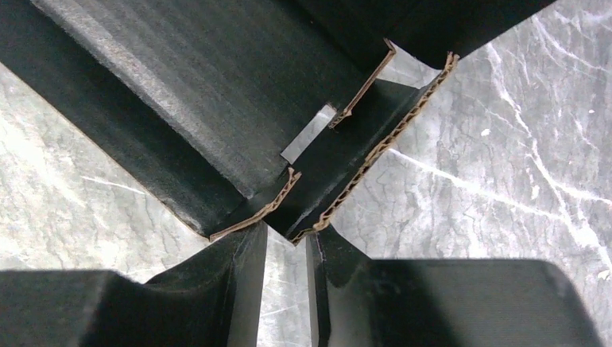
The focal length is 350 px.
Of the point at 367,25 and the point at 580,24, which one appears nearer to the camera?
the point at 367,25

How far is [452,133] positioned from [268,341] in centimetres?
16.6

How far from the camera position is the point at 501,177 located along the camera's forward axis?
0.218 metres

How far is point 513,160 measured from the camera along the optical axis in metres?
0.217

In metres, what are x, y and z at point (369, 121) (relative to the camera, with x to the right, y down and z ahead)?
(0.023, -0.019, 0.125)

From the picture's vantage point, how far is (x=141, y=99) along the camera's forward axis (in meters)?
0.117

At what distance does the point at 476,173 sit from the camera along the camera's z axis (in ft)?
0.703

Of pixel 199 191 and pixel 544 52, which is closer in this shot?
pixel 199 191

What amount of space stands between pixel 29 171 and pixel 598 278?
36.0cm

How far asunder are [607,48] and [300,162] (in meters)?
0.224

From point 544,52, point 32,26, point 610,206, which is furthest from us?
point 610,206

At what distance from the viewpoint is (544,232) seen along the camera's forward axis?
229 millimetres

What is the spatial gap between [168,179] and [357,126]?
0.069 metres

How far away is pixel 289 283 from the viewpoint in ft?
0.667

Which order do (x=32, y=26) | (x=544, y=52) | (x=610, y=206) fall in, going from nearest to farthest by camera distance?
(x=32, y=26) → (x=544, y=52) → (x=610, y=206)

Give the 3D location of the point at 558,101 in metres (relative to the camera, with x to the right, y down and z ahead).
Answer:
(0.158, -0.045, 0.217)

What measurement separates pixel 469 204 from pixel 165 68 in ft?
0.617

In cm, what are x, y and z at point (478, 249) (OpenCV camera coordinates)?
(11.1, 4.9, 22.2)

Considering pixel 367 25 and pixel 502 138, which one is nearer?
pixel 367 25

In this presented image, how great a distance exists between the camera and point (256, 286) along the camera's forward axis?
4.76 inches

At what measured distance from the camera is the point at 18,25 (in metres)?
0.108

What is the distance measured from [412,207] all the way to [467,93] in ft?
0.247

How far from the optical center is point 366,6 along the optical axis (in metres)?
0.119
